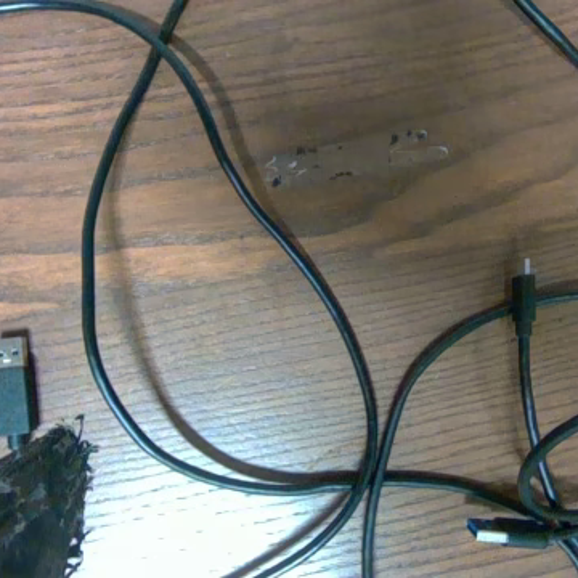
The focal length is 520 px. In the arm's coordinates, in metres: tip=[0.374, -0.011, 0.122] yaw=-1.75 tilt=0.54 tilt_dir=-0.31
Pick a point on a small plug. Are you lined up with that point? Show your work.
Small plug: at (13, 392)
Spot straight below the gripper: (310, 400)
Error right in the image: about -0.122 m
Error up in the image: about 0.003 m
Image right, in the arm's axes = (cos(yaw), sin(yaw)) = (cos(-1.75), sin(-1.75)) = (-0.178, -0.984)
Image up, in the arm's axes = (-sin(yaw), cos(yaw)) = (0.984, -0.178)
Move = error right * image right + error up * image up = -0.122 * (-0.178, -0.984) + 0.003 * (0.984, -0.178) = (0.025, 0.120) m
Goal = tip + move = (0.374, -0.011) + (0.025, 0.120) = (0.399, 0.109) m
Distance to move = sqrt(0.025^2 + 0.120^2) = 0.123 m
Lined up (within 0.02 m)? 0.123 >= 0.02, so no
